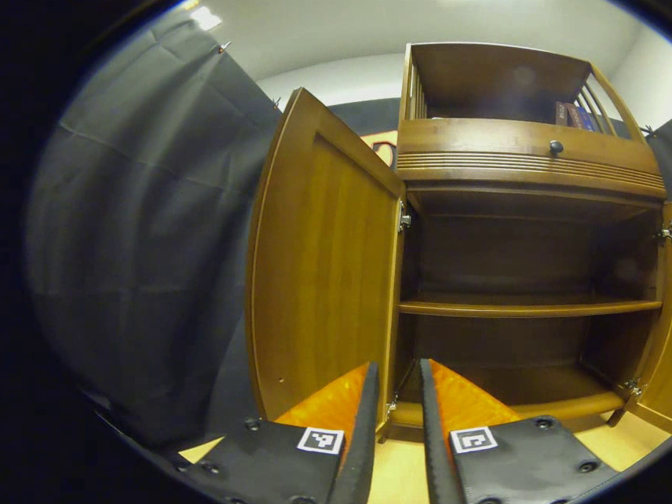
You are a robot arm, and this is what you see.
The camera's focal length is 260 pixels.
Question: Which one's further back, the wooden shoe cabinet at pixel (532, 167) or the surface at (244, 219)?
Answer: the surface at (244, 219)

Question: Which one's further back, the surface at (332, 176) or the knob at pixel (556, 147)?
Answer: the knob at pixel (556, 147)

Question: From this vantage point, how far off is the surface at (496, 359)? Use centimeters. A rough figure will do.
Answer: ~60 centimeters

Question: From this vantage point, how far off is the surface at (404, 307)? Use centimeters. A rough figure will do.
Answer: ~39 centimeters

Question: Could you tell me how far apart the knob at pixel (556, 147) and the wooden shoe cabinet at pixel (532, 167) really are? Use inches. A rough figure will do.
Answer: ~3 inches

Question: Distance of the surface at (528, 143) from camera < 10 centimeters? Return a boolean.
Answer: false

